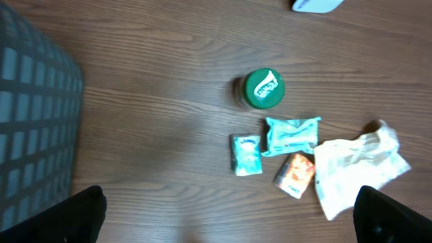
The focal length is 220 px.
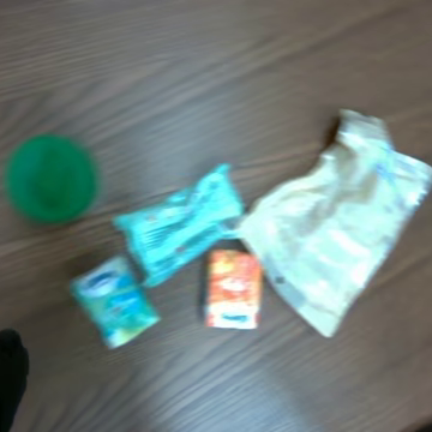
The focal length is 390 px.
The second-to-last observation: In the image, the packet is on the right.
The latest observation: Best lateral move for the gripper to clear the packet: right.
